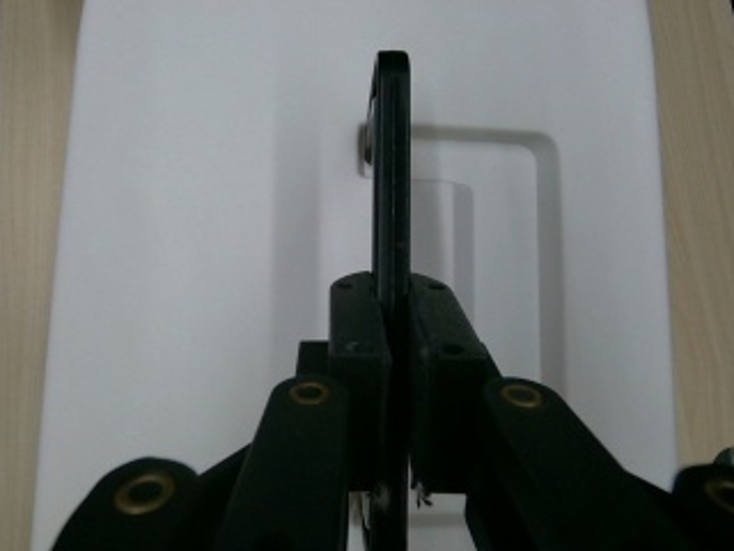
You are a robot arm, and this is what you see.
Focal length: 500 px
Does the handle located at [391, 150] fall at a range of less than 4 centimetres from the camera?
nope
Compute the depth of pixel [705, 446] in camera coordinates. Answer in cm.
38.8 centimetres
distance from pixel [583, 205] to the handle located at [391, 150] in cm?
12.0 centimetres
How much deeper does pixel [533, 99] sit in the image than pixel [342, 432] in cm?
13.2 centimetres
